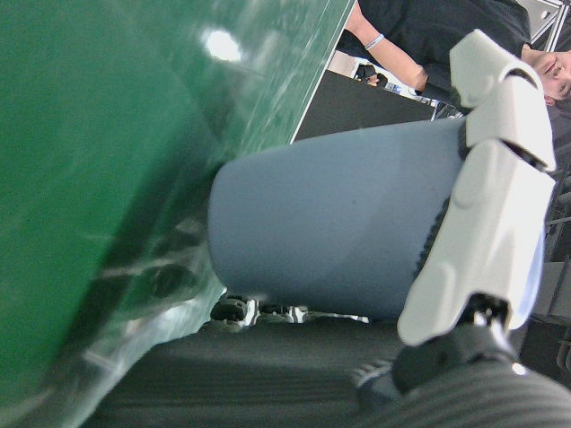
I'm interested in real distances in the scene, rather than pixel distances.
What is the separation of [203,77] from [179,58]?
1.7 centimetres

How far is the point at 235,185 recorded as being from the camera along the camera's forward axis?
0.125 m

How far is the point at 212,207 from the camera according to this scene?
12.9 centimetres

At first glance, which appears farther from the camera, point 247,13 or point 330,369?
point 247,13

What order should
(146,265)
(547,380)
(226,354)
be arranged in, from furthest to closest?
(146,265) → (226,354) → (547,380)

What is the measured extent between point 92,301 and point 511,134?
3.86 inches

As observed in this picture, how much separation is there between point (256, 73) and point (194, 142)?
0.050 meters

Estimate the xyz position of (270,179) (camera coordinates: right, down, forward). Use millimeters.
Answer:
(-4, -10, 117)

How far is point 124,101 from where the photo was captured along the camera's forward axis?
0.080m

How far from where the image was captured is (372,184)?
0.102 m

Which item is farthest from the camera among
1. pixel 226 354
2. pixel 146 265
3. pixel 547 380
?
pixel 146 265

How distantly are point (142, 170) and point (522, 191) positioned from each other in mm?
80

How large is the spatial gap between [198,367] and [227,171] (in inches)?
2.57

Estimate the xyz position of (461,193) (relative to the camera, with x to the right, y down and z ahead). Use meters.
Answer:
(0.034, -0.004, 0.080)

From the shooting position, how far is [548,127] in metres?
0.083

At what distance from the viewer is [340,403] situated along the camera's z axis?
7.1 centimetres

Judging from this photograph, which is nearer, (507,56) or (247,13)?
(507,56)

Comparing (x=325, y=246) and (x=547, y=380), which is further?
(x=325, y=246)

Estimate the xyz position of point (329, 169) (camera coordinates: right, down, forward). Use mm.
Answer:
(12, -12, 108)

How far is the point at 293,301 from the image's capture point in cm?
12.1

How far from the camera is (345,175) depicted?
0.106 m

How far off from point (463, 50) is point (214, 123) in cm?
7.3

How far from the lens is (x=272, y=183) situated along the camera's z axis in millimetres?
116
